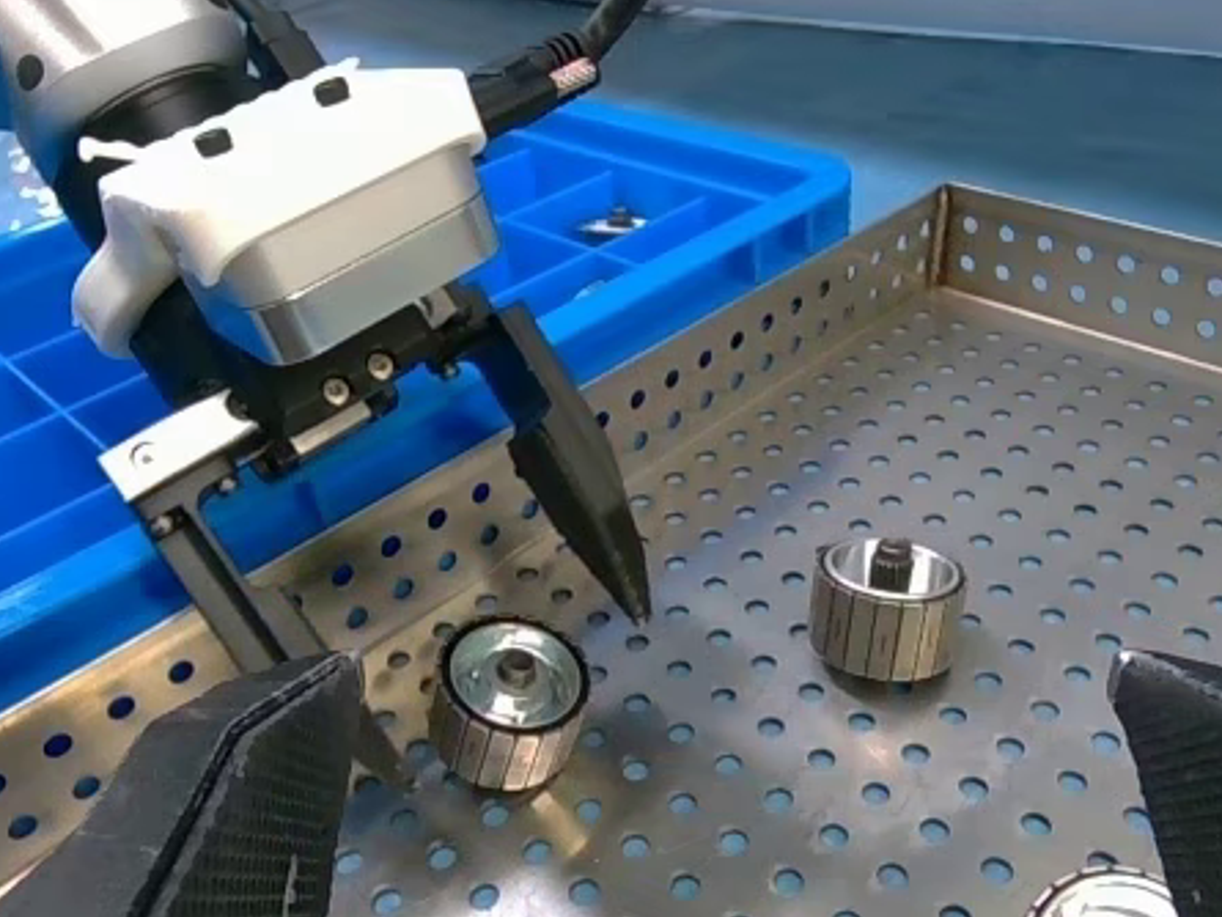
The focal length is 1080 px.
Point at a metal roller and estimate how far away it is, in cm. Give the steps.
Location: (888, 599)
Edges: (811, 596), (957, 621)
Apparent span = √((957 − 811)² + (621 − 596)²) = 148 px
True span ≈ 3.4 cm
Depth = focal length × true span ÷ apparent span = 1080 × 3.4 ÷ 148 = 24.8 cm
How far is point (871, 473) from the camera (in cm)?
32.5
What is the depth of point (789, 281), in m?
0.348
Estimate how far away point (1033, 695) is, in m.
0.253
